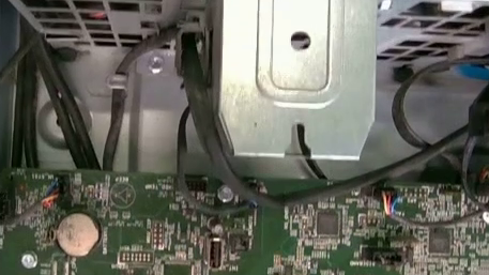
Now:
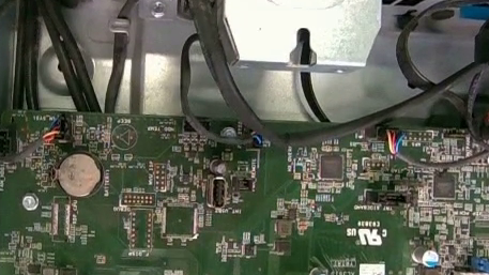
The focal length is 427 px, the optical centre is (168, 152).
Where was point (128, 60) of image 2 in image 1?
[127, 114]
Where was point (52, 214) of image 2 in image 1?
[51, 272]
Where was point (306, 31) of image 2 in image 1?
[301, 126]
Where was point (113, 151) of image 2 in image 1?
[112, 209]
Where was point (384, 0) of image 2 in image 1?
[380, 59]
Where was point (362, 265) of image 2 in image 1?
out of view
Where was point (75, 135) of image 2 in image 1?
[73, 193]
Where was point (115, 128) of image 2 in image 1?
[113, 187]
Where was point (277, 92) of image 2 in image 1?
hidden
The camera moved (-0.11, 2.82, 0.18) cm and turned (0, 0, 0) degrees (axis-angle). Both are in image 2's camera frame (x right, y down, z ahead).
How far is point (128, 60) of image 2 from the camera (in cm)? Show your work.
Match in image 1: (127, 114)
Lens distortion: small
With the camera's turn undone = (127, 114) rotated by (0, 0, 0) degrees = (127, 114)
Parallax in y = 114 - 60 = 54 px
Pixels from centre = 114 - 152 = -38 px
Depth = (focal length · move down - pixels from centre · move ahead) / parallax = (427 · 2.82 - (-38) · 0.18) / 54 = (1204.14 - (-6.84)) / 54 = 1210.98 / 54 = 22.4 cm
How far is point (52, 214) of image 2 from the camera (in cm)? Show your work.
Match in image 1: (51, 272)
Lens distortion: small
With the camera's turn undone = (51, 272) rotated by (0, 0, 0) degrees = (51, 272)
Parallax in y = 272 - 214 = 58 px
Pixels from centre = 272 - 152 = 120 px
Depth = (focal length · move down - pixels from centre · move ahead) / parallax = (427 · 2.82 - 120 · 0.18) / 58 = (1204.14 - 21.6) / 58 = 1182.54 / 58 = 20.4 cm
